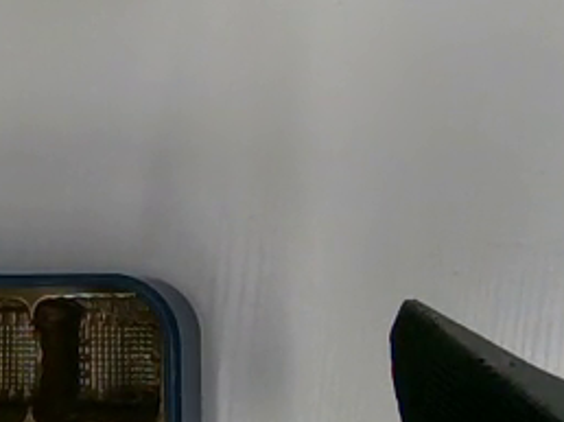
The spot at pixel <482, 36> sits 32.7 cm from the camera.
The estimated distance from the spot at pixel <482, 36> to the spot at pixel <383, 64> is 3.6 cm.
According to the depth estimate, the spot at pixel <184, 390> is 27.2 cm from the camera.
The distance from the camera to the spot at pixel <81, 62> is 32.9 cm.
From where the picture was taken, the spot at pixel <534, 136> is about 32.2 cm away.
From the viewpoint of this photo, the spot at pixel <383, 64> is 32.7 cm away.
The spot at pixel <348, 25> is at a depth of 32.8 cm.
